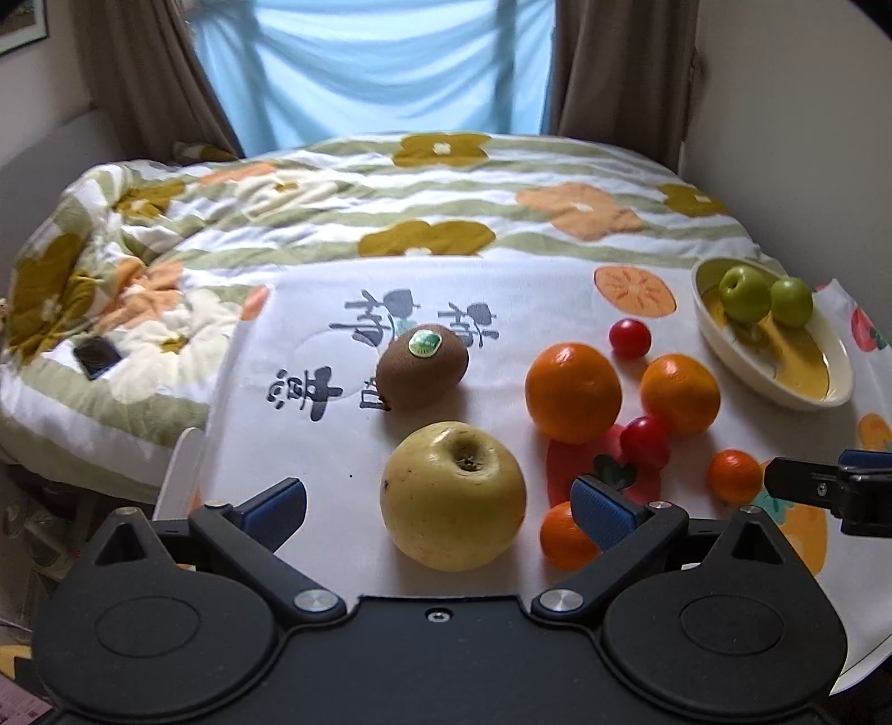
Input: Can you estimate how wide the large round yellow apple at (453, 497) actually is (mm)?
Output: about 70 millimetres
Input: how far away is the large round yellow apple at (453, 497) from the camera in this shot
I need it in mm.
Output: about 172 millimetres
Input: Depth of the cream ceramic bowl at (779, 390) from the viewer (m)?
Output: about 0.237 metres
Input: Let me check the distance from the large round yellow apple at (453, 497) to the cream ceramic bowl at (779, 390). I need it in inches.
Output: about 10.4 inches
